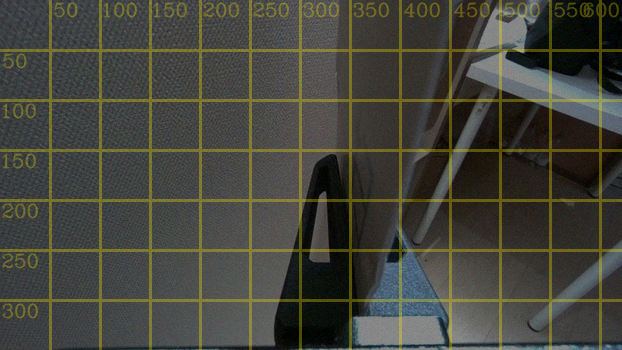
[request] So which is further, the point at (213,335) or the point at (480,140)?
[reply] point at (480,140)
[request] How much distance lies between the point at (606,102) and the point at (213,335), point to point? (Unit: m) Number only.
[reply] 0.93
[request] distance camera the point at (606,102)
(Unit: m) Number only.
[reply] 0.71
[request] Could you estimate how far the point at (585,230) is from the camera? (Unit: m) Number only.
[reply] 1.43
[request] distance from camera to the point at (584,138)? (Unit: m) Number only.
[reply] 1.57
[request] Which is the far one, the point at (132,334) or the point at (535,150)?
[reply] point at (535,150)
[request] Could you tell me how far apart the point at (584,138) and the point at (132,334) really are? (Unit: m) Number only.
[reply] 2.04
